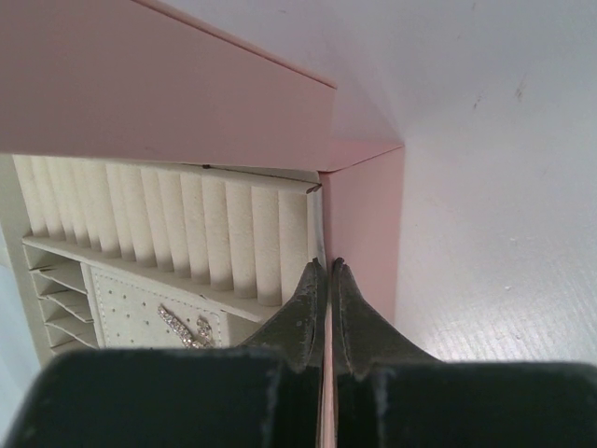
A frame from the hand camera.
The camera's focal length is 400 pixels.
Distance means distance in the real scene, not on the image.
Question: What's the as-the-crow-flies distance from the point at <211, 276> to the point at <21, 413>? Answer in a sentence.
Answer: Between the point at <211, 276> and the point at <21, 413>, the distance is 16.1cm.

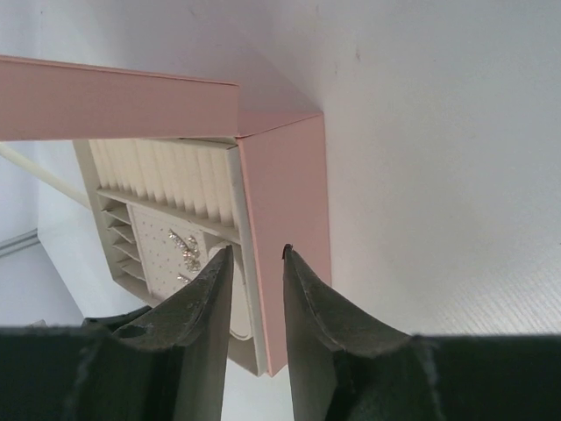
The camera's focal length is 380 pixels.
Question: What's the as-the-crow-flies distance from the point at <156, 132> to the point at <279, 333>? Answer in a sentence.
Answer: Between the point at <156, 132> and the point at <279, 333>, the distance is 16.3cm.

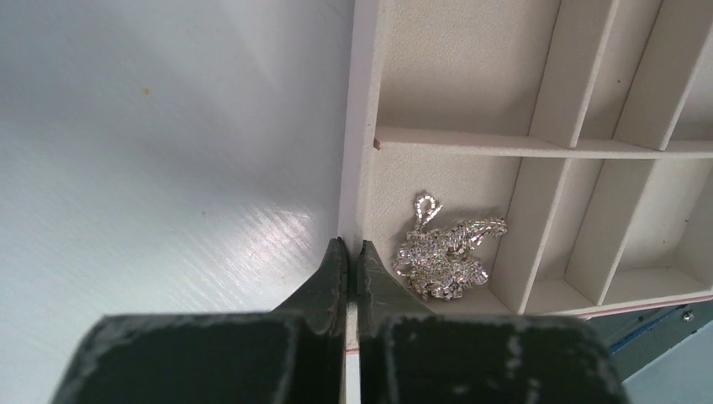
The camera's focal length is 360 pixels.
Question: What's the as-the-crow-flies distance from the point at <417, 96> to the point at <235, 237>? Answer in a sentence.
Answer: Between the point at <417, 96> and the point at <235, 237>, the distance is 9.8cm.

